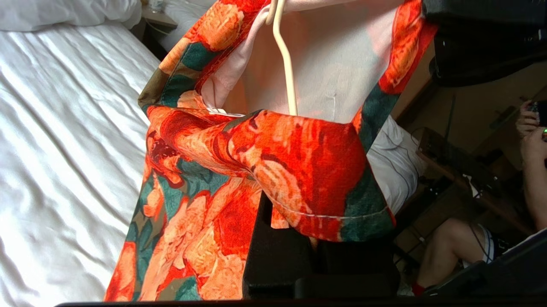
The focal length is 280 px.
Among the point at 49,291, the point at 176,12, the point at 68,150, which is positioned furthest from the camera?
the point at 176,12

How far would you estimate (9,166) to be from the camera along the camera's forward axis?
0.425 meters

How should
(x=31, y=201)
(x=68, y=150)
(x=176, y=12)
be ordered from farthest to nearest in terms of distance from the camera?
(x=176, y=12) > (x=68, y=150) > (x=31, y=201)

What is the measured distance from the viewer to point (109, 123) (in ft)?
1.951

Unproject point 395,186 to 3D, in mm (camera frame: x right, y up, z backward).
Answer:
(500, -122, -1138)

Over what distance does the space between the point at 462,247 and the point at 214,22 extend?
1296mm

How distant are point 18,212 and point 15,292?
117 millimetres

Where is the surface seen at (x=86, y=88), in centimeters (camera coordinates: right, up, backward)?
(-44.0, 16.1, -64.4)

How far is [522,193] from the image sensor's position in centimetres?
118.0

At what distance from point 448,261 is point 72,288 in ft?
4.366

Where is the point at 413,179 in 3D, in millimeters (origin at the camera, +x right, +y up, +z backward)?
(644, -105, -1275)

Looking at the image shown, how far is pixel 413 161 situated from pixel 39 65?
4.693 feet

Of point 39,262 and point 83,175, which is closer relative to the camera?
point 39,262

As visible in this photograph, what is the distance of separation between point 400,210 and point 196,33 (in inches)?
52.68

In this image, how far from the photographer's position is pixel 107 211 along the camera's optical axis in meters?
0.445

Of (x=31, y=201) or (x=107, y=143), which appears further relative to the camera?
(x=107, y=143)

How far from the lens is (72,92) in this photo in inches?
24.05

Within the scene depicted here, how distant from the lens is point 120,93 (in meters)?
0.693

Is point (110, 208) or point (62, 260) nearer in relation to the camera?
point (62, 260)

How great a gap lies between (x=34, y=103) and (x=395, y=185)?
1163 millimetres

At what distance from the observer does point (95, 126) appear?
56.8 cm

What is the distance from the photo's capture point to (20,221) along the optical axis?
375 mm

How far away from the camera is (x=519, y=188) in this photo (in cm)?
122.4
